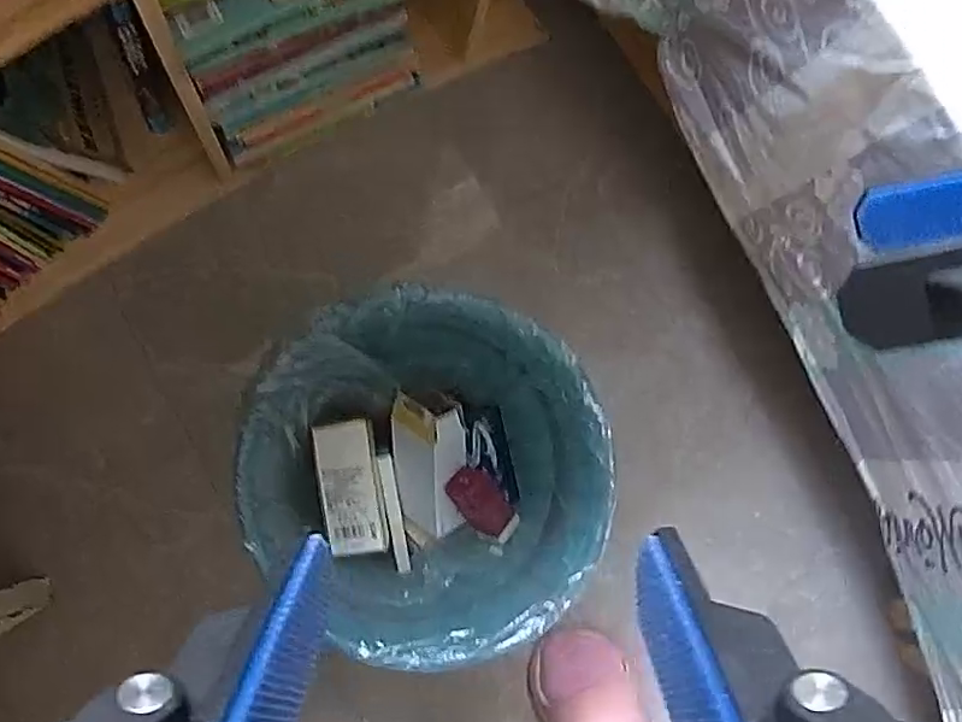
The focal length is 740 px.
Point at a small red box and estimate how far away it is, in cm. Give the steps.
Position in the image: (477, 493)
Endpoints: (459, 470), (504, 532)
Span in the image = sqrt((504 - 459)^2 + (532 - 470)^2) = 77 px
Actual span: about 6.5 cm
Depth = focal length * actual span / span in the image = 740 * 6.5 / 77 = 62.5 cm
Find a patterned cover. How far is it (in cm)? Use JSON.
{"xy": [901, 131], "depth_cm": 41.6}
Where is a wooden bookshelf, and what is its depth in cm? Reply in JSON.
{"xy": [23, 23], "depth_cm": 34.6}
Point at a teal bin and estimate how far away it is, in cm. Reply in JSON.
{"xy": [584, 409], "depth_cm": 47.6}
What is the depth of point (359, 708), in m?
0.682
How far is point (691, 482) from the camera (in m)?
0.754
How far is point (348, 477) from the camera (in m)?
0.595
